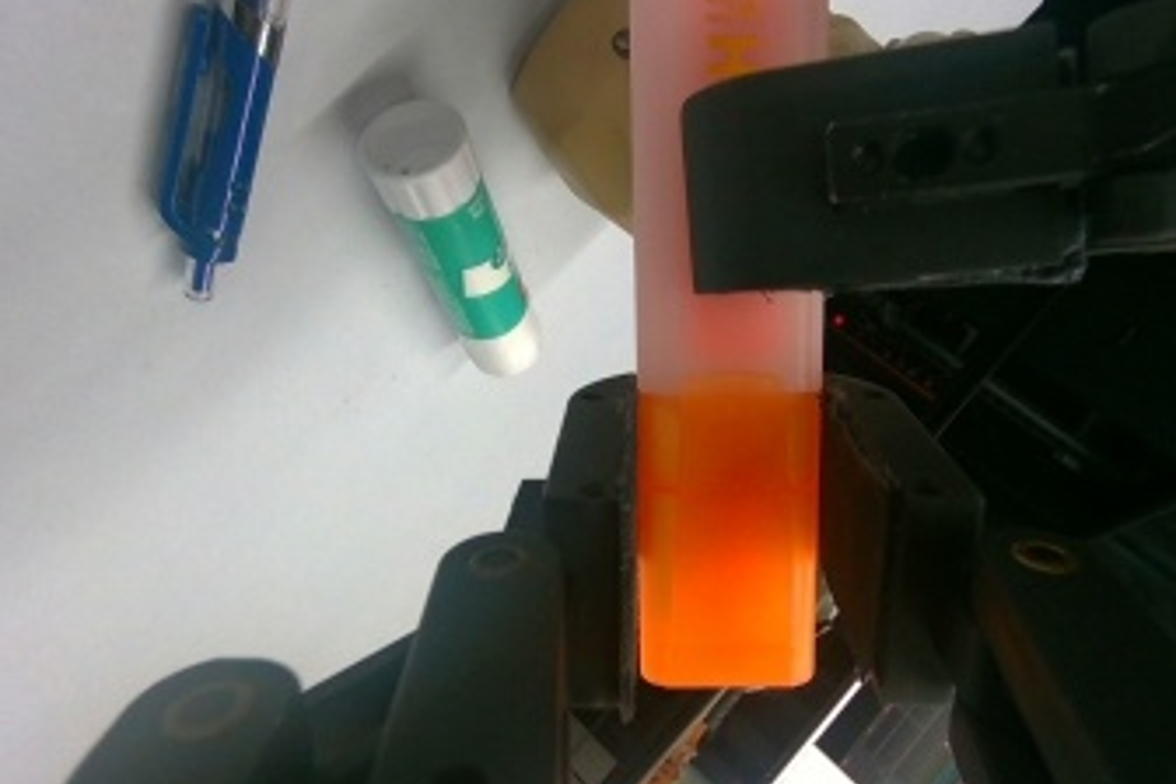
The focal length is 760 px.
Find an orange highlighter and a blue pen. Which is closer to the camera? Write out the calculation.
Orange highlighter: pixel (722, 26), depth ~ 7.9 cm
Blue pen: pixel (232, 36), depth ~ 13.5 cm
Comparison: 7.9 < 13.5
Closer: orange highlighter
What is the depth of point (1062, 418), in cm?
204.6
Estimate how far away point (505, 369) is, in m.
0.249
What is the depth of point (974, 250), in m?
0.075
